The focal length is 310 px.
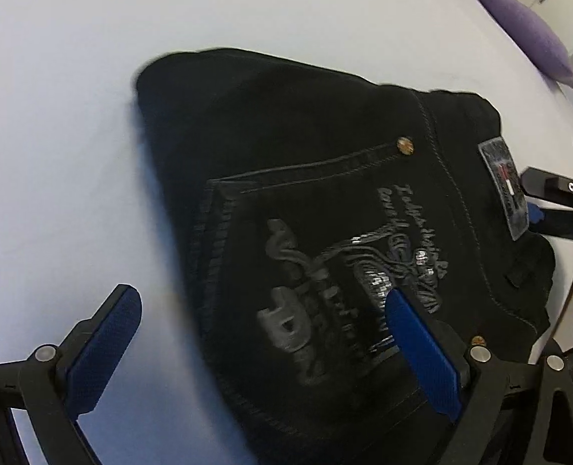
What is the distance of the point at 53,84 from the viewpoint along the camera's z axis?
17.9cm

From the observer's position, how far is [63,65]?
188mm

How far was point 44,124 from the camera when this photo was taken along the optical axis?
168 mm

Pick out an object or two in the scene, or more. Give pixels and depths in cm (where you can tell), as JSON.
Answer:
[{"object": "bed", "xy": [22, 79], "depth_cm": 16.9}, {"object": "purple pillow", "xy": [527, 29]}, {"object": "pants", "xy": [336, 229]}]

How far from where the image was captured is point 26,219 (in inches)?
5.80
